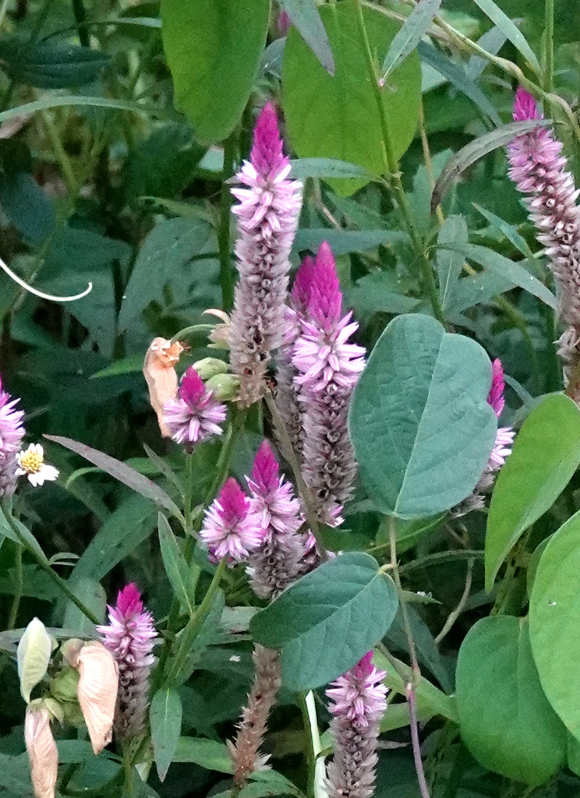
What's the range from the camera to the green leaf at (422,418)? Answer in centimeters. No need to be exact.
40 centimetres
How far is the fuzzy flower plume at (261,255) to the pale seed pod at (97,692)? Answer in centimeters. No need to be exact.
13 centimetres
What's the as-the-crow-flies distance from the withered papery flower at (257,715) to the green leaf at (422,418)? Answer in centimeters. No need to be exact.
10 centimetres
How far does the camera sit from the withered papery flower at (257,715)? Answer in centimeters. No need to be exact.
41 centimetres
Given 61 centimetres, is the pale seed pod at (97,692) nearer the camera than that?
Yep
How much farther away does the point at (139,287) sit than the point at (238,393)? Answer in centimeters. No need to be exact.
16 centimetres
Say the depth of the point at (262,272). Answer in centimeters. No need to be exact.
37 centimetres
